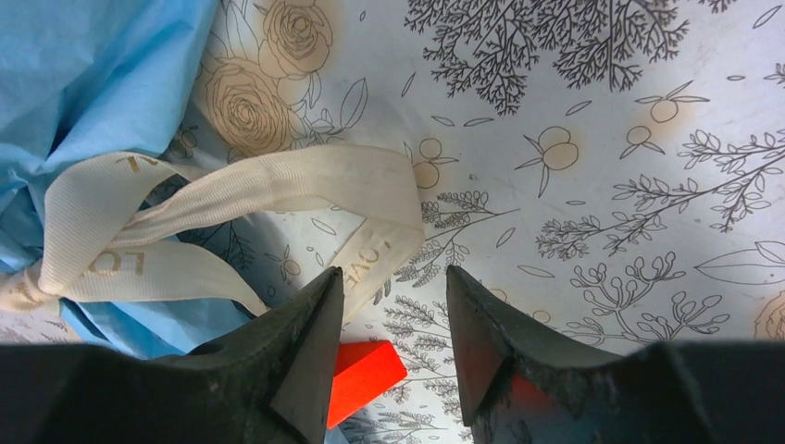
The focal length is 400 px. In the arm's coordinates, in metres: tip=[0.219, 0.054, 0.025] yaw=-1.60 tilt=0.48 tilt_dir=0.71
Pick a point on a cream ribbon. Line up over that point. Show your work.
Cream ribbon: pixel (107, 261)
Spot straight below the gripper: (411, 246)
Offset right in the picture ≈ -0.093 m
Offset up in the picture ≈ 0.010 m, ignoring height (the point only appears below the landing spot because of the viewpoint)
Picture right, in the arm's axes = (cos(yaw), sin(yaw)) = (cos(-1.60), sin(-1.60)) = (-0.029, -1.000)
Picture up, in the arm's axes = (-sin(yaw), cos(yaw)) = (1.000, -0.029)
Move = offset right × picture right + offset up × picture up = -0.093 × (-0.029, -1.000) + 0.010 × (1.000, -0.029) = (0.013, 0.093) m
Target = tip + move = (0.219, 0.054) + (0.013, 0.093) = (0.232, 0.147) m
Length of the move = √(0.013² + 0.093²) = 0.094 m
Lined up before the move (within 0.02 m)? 0.094 ≥ 0.02, so no
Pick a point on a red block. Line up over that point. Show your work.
Red block: pixel (368, 365)
Spot straight below the gripper: (411, 246)
Offset right in the picture ≈ -0.019 m
Offset up in the picture ≈ -0.072 m
Picture right, in the arm's axes = (cos(yaw), sin(yaw)) = (cos(-1.60), sin(-1.60)) = (-0.029, -1.000)
Picture up, in the arm's axes = (-sin(yaw), cos(yaw)) = (1.000, -0.029)
Move = offset right × picture right + offset up × picture up = -0.019 × (-0.029, -1.000) + (-0.072) × (1.000, -0.029) = (-0.071, 0.021) m
Target = tip + move = (0.219, 0.054) + (-0.071, 0.021) = (0.148, 0.075) m
Length of the move = √((-0.071)² + 0.021²) = 0.074 m
Lined up before the move (within 0.02 m)? 0.074 ≥ 0.02, so no
